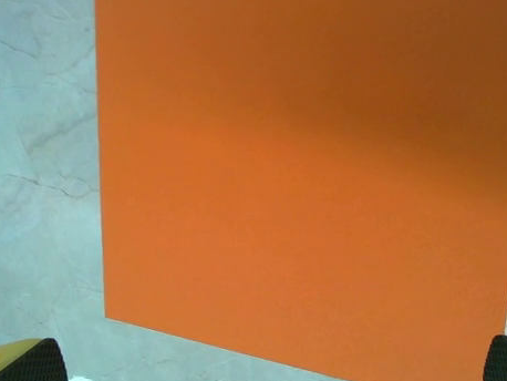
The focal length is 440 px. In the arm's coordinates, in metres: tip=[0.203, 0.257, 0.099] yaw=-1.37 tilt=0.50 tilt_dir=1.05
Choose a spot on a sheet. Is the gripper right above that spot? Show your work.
Sheet: at (318, 150)
Going straight down, the gripper lands at: (358, 251)
Error right in the picture ≈ -0.017 m
Error up in the picture ≈ 0.041 m
Picture right, in the arm's axes = (cos(yaw), sin(yaw)) = (cos(-1.37), sin(-1.37)) = (0.199, -0.980)
Picture up, in the arm's axes = (-sin(yaw), cos(yaw)) = (0.980, 0.199)
Move = error right × picture right + error up × picture up = -0.017 × (0.199, -0.980) + 0.041 × (0.980, 0.199) = (0.037, 0.025) m
Goal = tip + move = (0.203, 0.257) + (0.037, 0.025) = (0.240, 0.282) m
Distance to move = √(0.037² + 0.025²) = 0.045 m
Lined up (within 0.02 m)? 0.045 ≥ 0.02, so no
